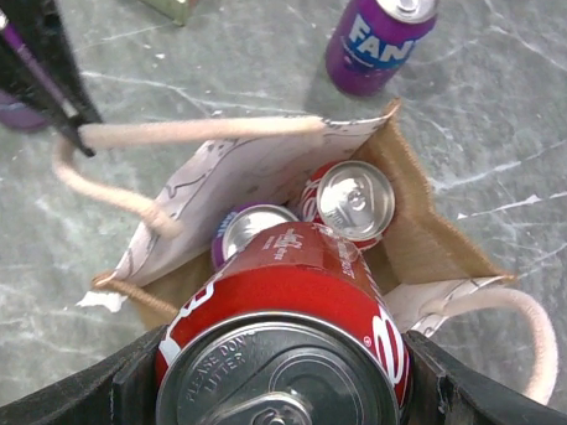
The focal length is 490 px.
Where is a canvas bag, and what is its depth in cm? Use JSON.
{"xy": [432, 275], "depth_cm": 36.1}
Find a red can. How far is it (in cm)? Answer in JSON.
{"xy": [284, 361], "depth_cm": 10.3}
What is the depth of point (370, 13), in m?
0.348
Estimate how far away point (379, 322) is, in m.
0.116
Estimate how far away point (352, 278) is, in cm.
12.6
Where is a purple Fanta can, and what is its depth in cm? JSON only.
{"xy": [386, 17], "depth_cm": 34.4}
